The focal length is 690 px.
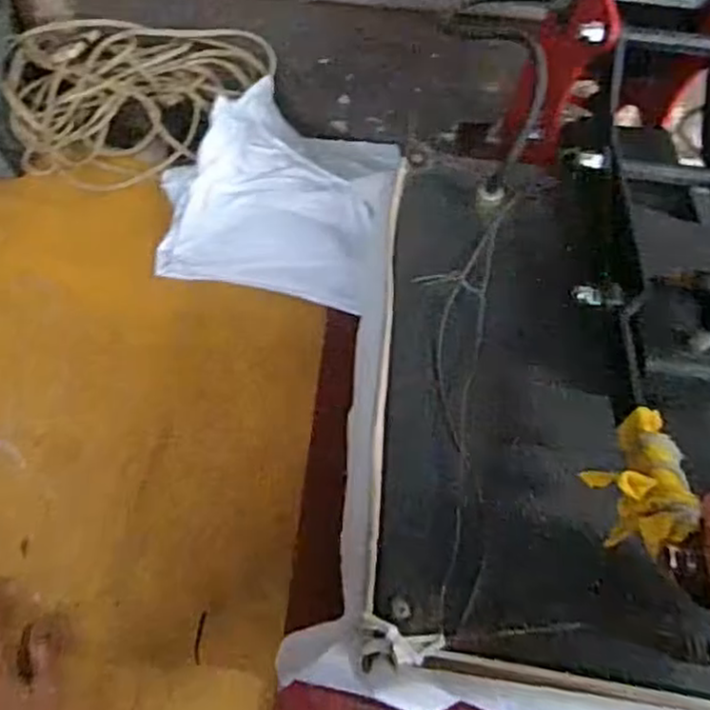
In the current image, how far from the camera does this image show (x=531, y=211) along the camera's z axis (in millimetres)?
575

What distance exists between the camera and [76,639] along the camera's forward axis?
68.4 centimetres

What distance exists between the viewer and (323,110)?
960 mm

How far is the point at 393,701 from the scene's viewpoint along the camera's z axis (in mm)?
654

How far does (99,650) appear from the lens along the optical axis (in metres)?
0.684

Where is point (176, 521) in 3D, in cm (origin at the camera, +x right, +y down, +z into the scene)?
(-18.8, 15.8, 74.3)

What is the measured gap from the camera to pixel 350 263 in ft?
2.740

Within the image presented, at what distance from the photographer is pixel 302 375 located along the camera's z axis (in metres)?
0.807

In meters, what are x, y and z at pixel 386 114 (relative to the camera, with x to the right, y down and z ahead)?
(0.043, -0.351, 0.952)

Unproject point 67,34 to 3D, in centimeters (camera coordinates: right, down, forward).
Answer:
(-38.7, -42.9, 81.6)

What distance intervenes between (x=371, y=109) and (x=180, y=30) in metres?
0.293

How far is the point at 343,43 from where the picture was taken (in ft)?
2.886

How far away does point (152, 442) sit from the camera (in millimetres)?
774

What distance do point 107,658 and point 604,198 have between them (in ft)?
1.931
